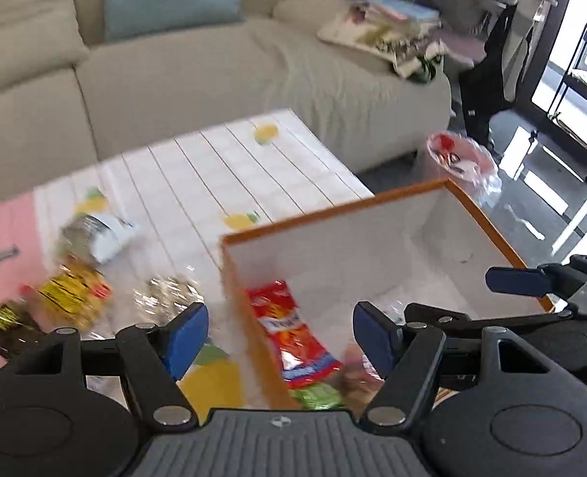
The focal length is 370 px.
The distance between the lens and the tiled lemon-print cloth at column 206, row 171 is 56.3 cm.
From the viewpoint of this photo, the dark pack at column 8, row 327 is 30.2 cm away.
Looking through the camera, the silver-white bag at column 98, row 234 is about 38.0 cm away.
Between the desk chair at column 489, row 10 and the surface at column 568, row 156, the lens is nearest to the desk chair at column 489, row 10.
Between the yellow pack at column 71, row 293 and the beige sofa at column 181, row 83, the one more in the foreground is the yellow pack.
Looking at the red snack bag at column 293, row 337 and the surface at column 180, row 184, the camera sits closer to the red snack bag at column 293, row 337.
Subtracting the depth of the surface at column 212, row 360 from that of the surface at column 182, row 100 gives 31.7 cm.
